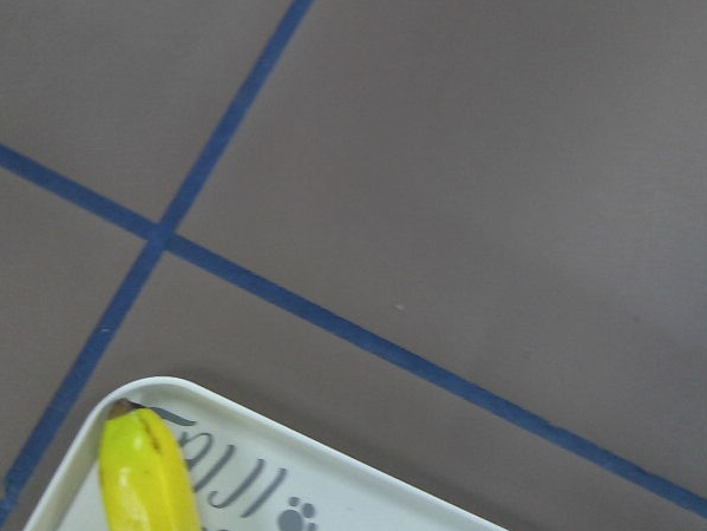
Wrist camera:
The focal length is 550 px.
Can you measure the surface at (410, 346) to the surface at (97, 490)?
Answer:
Roughly 0.154 m.
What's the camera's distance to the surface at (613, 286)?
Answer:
0.292 m, roughly.
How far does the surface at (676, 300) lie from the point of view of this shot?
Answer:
The surface at (676, 300) sits about 0.297 m away.
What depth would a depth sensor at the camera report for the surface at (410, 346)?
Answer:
0.271 m.
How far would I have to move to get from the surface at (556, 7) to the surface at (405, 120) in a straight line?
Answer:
Approximately 0.112 m.
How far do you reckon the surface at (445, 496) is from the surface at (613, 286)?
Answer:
Straight line: 0.140 m.
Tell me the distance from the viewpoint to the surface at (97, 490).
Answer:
Roughly 0.234 m from the viewpoint.
